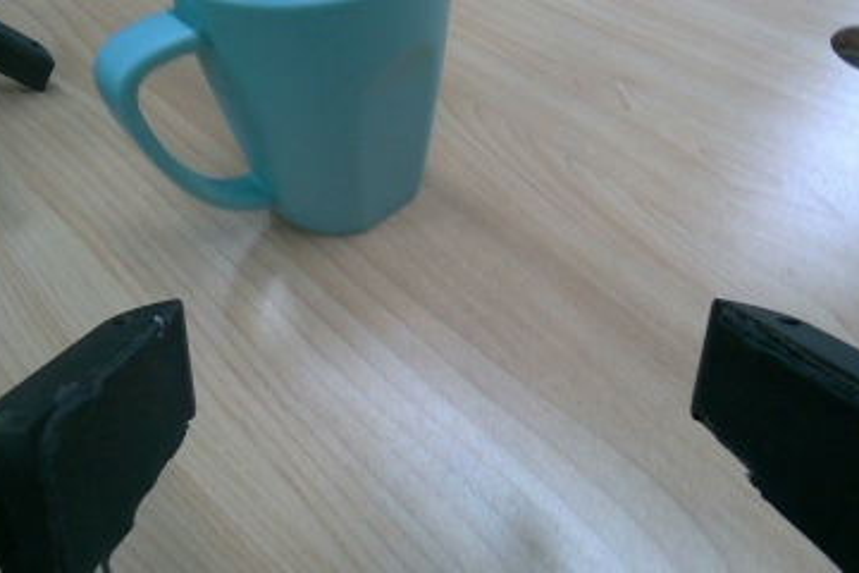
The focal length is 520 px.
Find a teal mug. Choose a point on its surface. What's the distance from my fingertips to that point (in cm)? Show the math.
Where the fingertips would meet: at (435, 325), depth ~ 11.2 cm
Teal mug: at (320, 65), depth ~ 14.1 cm
Forward = object depth - fingertip depth = 14.1 - 11.2 = 2.9 cm
Right of the fingertips ~ -2.9 cm
Down from the fingertips ~ -6.9 cm
Straight-line distance = sqrt(forward**2 + right**2 + down**2) = sqrt(2.9**2 + (-2.9)**2 + (-6.9)**2) = 8.0 cm
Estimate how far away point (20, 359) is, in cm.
18.9
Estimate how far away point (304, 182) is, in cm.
18.5
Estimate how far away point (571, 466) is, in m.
0.162
